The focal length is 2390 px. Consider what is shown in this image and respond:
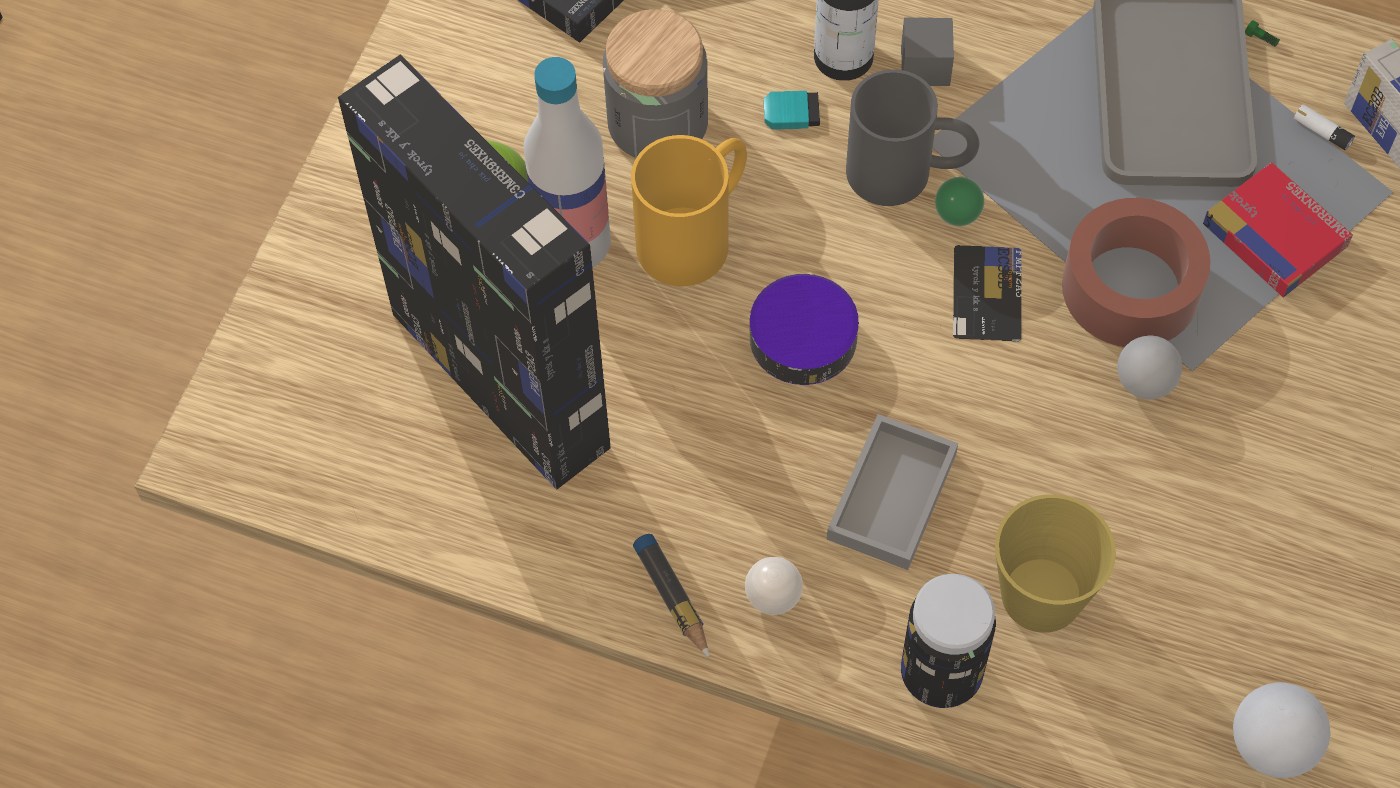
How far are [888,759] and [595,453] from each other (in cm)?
70.7

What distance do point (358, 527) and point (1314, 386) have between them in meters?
0.749

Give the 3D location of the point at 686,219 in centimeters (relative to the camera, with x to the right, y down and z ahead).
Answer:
(-1.0, -13.3, 182.8)

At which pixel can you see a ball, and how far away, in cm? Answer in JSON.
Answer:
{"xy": [773, 585], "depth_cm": 175.0}

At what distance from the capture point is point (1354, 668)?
1.758 meters

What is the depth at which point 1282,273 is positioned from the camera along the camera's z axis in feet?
6.203

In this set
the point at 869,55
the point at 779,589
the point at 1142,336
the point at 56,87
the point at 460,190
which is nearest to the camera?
the point at 460,190

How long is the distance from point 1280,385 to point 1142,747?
0.324m

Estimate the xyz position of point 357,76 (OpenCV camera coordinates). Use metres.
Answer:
(-0.289, -0.268, 2.016)

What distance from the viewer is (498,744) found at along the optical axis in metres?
2.417

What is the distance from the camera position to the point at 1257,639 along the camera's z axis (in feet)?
5.806

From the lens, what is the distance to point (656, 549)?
1792mm

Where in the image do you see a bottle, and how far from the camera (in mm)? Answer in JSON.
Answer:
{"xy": [568, 156], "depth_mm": 1789}

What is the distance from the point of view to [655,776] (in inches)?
94.47

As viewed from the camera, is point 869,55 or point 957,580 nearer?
point 957,580

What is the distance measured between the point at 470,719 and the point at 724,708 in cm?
25.8

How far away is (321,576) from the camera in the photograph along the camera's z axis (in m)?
2.506

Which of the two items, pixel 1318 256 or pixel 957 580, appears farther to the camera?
pixel 1318 256

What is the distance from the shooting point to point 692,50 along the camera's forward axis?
189.4cm
